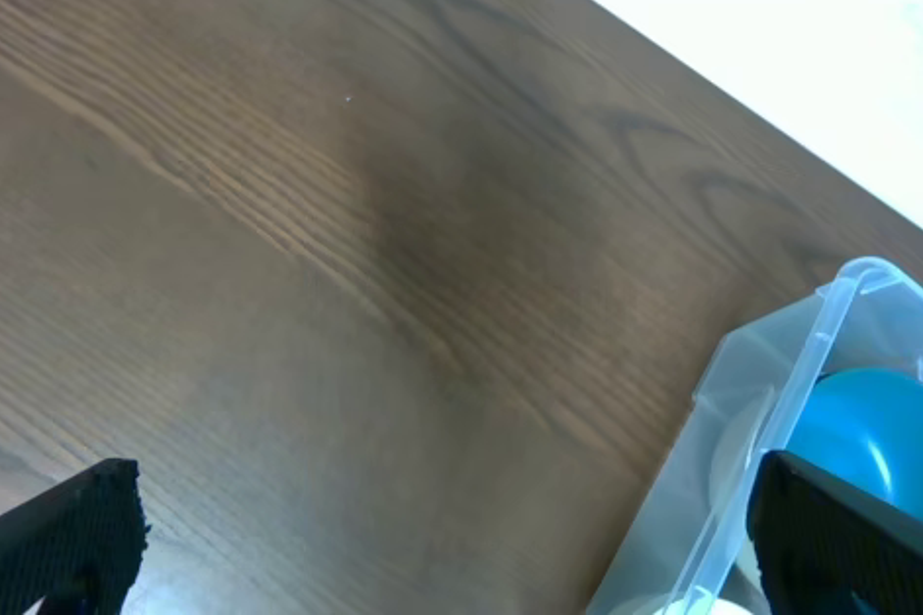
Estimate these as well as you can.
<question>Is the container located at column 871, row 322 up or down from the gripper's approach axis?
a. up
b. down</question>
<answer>b</answer>
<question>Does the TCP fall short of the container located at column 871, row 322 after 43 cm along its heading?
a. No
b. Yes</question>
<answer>a</answer>
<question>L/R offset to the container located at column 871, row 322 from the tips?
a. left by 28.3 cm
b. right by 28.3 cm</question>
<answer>b</answer>
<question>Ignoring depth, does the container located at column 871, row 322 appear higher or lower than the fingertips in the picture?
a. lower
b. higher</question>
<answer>b</answer>
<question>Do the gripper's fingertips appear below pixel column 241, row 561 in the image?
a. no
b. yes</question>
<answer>a</answer>
